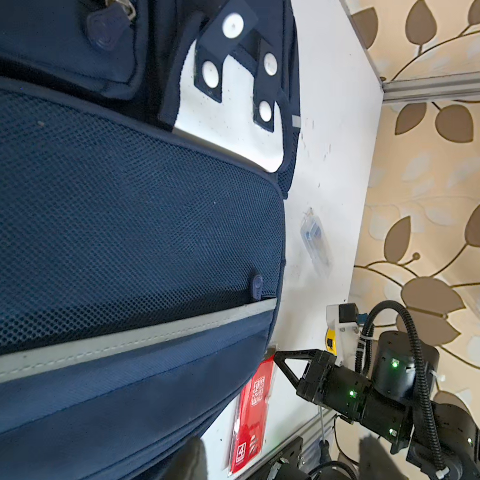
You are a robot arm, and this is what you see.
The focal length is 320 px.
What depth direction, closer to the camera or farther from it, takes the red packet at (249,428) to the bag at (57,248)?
closer
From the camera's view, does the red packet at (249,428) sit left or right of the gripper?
left
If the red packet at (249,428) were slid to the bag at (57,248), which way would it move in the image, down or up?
up
